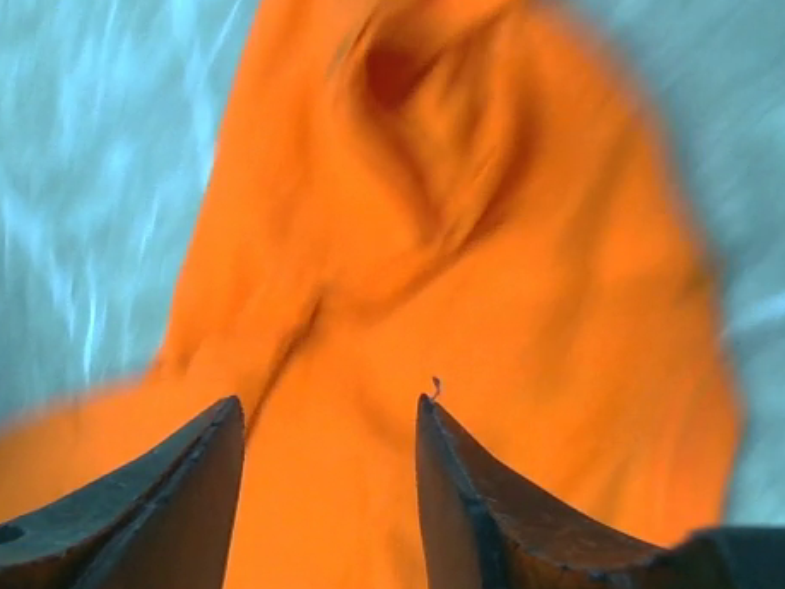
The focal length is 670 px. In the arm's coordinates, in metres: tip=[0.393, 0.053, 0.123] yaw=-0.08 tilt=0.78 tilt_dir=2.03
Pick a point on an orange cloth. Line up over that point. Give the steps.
Orange cloth: pixel (445, 201)
Where the gripper would land: (469, 330)
Error right in the image ≈ -0.006 m
Error up in the image ≈ 0.045 m
Image right, in the arm's axes = (cos(yaw), sin(yaw)) = (cos(-0.08), sin(-0.08)) = (0.997, -0.080)
Image up, in the arm's axes = (-sin(yaw), cos(yaw)) = (0.080, 0.997)
Move = error right × image right + error up × image up = -0.006 × (0.997, -0.080) + 0.045 × (0.080, 0.997) = (-0.002, 0.045) m
New position = tip + move = (0.393, 0.053) + (-0.002, 0.045) = (0.391, 0.098) m
Length of the move = √((-0.002)² + 0.045²) = 0.045 m
Lined up already (within 0.02 m)? 0.045 ≥ 0.02, so no
